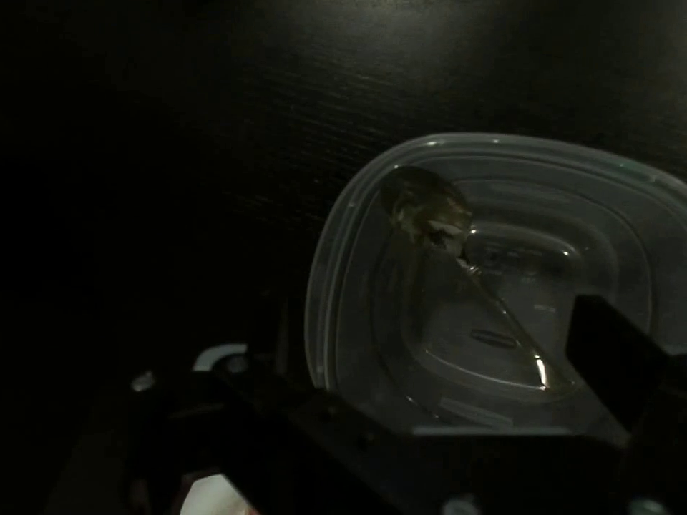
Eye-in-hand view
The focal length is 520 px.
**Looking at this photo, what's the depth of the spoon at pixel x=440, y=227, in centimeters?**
About 23.4 centimeters.

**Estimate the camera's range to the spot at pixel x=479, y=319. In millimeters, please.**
About 303 millimeters.

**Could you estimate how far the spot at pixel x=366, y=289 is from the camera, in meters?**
About 0.279 meters.

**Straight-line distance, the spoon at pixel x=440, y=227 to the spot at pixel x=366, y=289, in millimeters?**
About 62 millimeters.

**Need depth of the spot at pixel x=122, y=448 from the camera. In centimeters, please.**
About 8.7 centimeters.

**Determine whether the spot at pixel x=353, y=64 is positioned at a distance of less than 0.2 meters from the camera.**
No.

